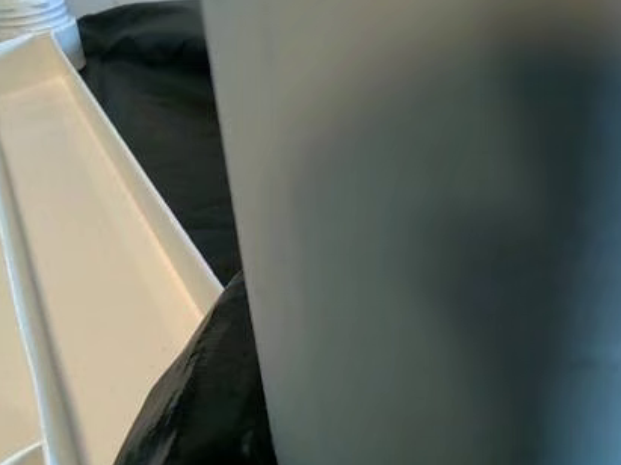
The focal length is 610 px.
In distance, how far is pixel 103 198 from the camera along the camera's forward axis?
0.276 metres

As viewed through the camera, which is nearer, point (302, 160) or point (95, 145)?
point (302, 160)

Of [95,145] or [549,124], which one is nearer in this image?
[549,124]

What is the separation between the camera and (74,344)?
0.202 meters

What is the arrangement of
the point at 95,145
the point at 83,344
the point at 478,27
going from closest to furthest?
the point at 478,27 < the point at 83,344 < the point at 95,145

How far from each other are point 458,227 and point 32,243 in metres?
0.227

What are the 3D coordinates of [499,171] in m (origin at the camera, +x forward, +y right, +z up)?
(0.049, 0.016, 0.005)

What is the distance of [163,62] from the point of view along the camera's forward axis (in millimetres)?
422

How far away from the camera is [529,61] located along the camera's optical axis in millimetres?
45

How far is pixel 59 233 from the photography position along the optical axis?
25.3 centimetres

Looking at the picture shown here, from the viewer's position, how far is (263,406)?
63 millimetres

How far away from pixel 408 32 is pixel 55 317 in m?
0.194

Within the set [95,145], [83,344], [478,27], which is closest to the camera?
[478,27]

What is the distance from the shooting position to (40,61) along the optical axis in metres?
0.412

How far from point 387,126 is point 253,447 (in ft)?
0.111

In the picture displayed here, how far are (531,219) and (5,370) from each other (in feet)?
0.583

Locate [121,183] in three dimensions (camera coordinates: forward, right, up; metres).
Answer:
(0.287, -0.085, 0.023)

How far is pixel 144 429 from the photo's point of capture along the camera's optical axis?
2.52 inches

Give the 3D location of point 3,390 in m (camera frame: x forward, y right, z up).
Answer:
(0.181, -0.085, -0.044)

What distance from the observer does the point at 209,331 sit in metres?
0.071

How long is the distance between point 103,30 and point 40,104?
10.5 cm

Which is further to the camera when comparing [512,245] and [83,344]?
[83,344]
